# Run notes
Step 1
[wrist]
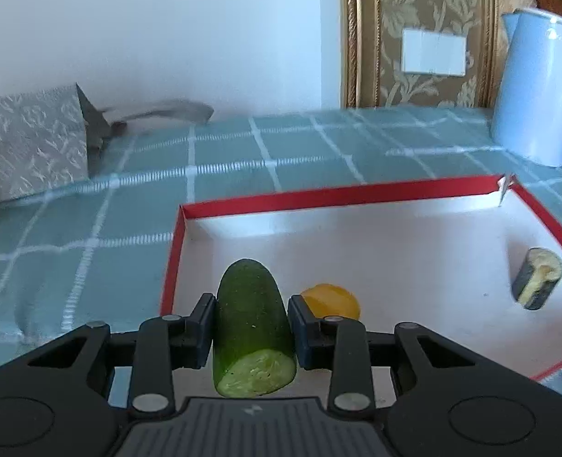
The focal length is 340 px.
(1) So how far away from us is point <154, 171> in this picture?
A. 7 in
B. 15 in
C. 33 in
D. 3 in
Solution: B.
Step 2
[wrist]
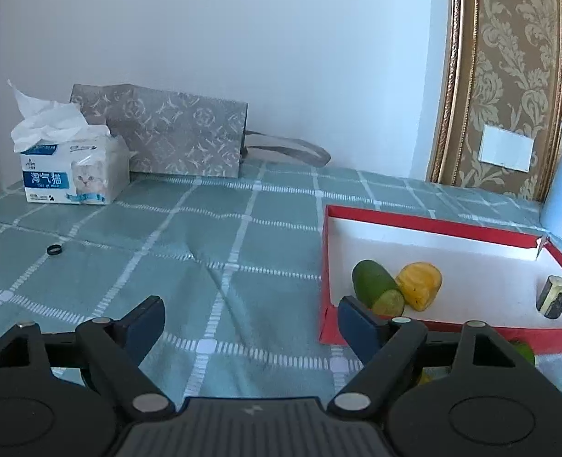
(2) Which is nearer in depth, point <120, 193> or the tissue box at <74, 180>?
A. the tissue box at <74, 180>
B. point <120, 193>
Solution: A.
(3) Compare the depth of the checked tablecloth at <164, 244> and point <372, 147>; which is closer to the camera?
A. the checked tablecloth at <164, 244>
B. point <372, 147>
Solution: A.
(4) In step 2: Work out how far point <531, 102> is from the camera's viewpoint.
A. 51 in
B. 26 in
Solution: B.
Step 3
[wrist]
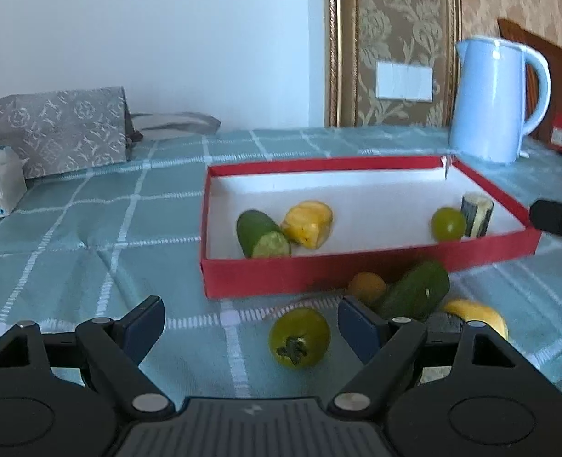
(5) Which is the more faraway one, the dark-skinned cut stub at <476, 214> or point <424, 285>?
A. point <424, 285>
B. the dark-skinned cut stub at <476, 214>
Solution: B.
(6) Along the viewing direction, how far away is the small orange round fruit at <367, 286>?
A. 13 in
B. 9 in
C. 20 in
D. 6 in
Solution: B.
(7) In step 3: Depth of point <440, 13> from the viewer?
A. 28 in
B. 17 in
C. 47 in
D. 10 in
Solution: A.
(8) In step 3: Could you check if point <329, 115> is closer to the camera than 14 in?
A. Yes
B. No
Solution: B.
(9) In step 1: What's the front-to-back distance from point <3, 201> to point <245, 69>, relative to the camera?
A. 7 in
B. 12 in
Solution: B.
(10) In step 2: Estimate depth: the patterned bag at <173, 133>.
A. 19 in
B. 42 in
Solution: A.
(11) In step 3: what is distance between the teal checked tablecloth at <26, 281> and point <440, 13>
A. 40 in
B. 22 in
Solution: A.
